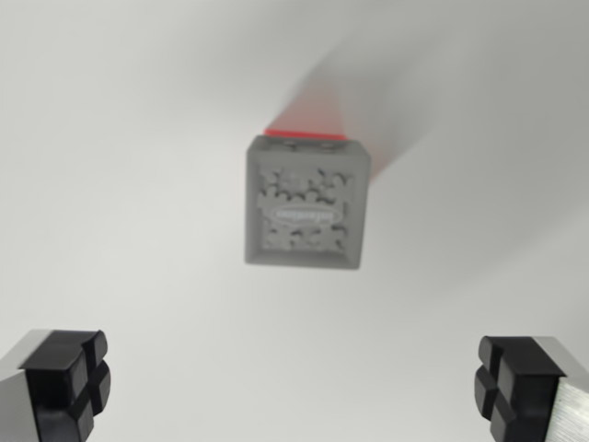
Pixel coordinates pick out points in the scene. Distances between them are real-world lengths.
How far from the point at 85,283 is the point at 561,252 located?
0.34 m

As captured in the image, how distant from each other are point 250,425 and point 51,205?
0.22 metres

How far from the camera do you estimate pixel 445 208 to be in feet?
1.05

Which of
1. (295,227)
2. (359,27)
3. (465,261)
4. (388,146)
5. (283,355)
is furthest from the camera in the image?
(283,355)

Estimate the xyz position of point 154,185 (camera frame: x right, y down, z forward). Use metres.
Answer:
(-0.099, -0.025, 0.315)

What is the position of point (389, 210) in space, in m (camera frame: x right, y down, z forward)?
(0.061, -0.008, 0.320)

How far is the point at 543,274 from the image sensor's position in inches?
13.20

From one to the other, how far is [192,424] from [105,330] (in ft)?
0.34

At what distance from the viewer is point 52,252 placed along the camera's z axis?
33.0 centimetres

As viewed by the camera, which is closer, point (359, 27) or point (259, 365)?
point (359, 27)

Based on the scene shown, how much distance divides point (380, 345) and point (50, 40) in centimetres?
30.3

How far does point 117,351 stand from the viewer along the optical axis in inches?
13.95

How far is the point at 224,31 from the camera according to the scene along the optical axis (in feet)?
0.94

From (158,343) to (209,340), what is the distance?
0.04 m

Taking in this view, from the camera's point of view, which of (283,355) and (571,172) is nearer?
(571,172)

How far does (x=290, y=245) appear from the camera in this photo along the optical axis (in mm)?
216

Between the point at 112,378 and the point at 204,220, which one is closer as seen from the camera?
the point at 204,220

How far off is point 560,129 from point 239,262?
23.2 centimetres

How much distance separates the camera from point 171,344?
35.3 centimetres

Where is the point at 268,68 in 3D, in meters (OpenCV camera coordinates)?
(-0.021, -0.096, 0.292)

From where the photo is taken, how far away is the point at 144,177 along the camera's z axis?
0.31m

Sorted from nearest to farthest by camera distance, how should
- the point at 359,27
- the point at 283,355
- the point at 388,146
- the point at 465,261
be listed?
the point at 359,27 < the point at 388,146 < the point at 465,261 < the point at 283,355

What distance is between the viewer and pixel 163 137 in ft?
1.00
